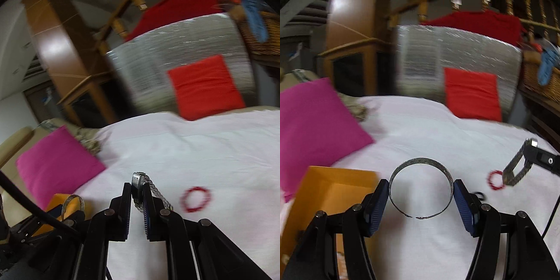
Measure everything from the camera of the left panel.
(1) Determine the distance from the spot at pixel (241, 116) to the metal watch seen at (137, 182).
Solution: 55.5 cm
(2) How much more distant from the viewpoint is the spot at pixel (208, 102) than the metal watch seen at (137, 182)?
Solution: 51.0 cm
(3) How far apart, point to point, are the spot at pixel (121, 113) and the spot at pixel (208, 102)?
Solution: 64.3 cm
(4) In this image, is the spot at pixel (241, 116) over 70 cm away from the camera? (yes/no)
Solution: No
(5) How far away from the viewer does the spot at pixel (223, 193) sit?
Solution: 22.2 cm
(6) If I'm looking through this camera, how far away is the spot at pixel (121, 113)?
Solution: 102.1 cm
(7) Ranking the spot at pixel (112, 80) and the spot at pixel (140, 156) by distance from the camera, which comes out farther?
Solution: The spot at pixel (112, 80)
